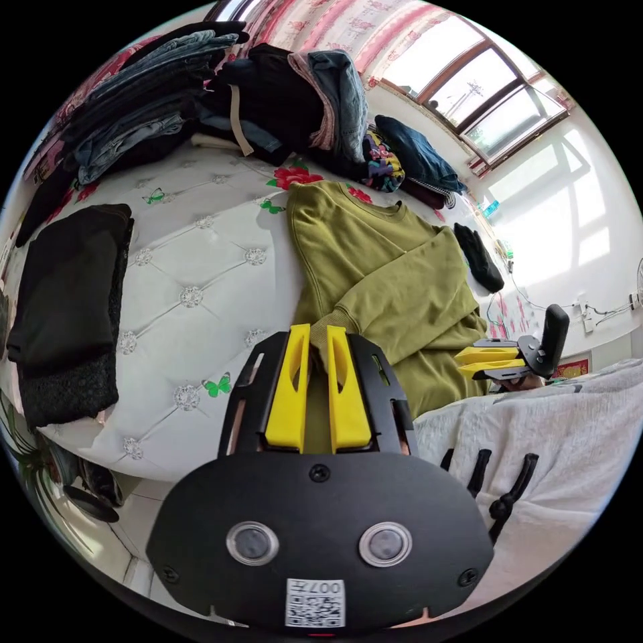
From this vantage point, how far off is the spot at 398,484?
Looks like 4.2 centimetres.
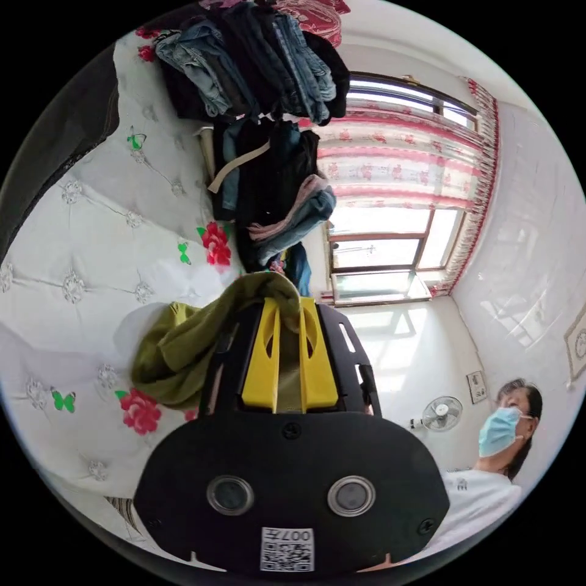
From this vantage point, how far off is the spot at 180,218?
Looks like 29.1 centimetres.
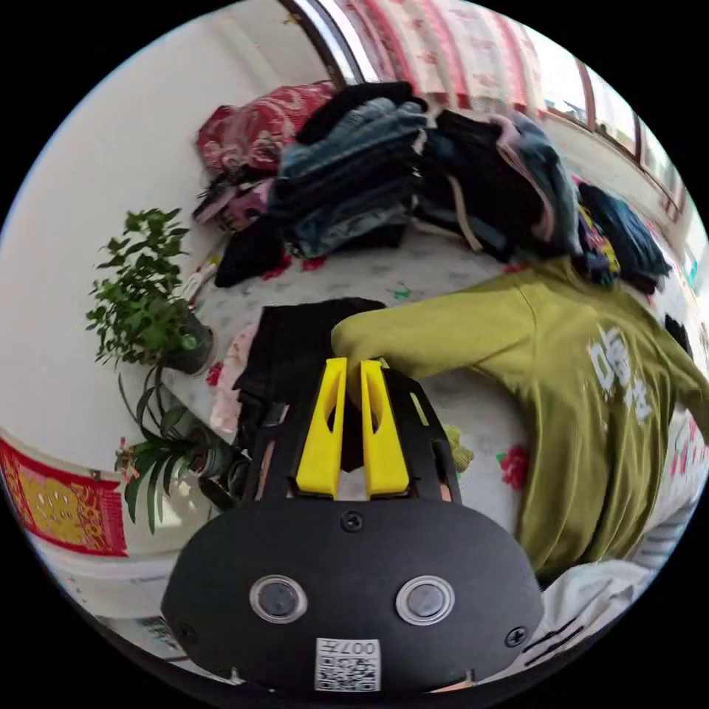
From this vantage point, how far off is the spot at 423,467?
Looks like 6.5 centimetres.
